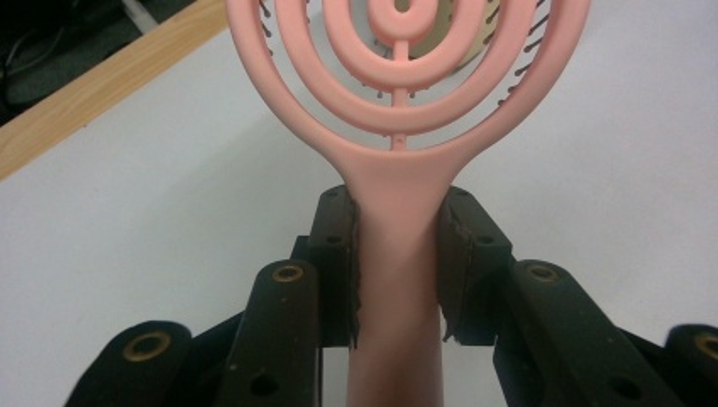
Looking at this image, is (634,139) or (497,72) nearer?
(497,72)

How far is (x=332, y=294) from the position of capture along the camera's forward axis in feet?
0.236

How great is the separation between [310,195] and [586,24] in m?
0.226

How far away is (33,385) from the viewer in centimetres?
20.1

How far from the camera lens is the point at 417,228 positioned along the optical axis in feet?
0.269

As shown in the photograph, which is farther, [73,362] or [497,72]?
[73,362]

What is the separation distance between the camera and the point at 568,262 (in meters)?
0.188

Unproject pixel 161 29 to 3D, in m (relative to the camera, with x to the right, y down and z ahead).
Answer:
(-0.197, -0.174, 0.363)

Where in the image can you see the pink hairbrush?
(398, 153)

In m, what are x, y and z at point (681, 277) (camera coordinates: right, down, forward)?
(0.156, 0.035, 0.176)

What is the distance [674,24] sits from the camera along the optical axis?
0.801 ft

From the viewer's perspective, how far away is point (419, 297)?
3.47 inches

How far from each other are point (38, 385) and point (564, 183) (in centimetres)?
31.2

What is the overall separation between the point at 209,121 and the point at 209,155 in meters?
0.031

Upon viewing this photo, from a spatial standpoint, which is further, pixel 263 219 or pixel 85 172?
pixel 85 172

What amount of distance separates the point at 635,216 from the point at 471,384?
123 mm

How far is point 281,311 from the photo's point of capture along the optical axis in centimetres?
6.0

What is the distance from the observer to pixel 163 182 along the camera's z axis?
25.1 cm
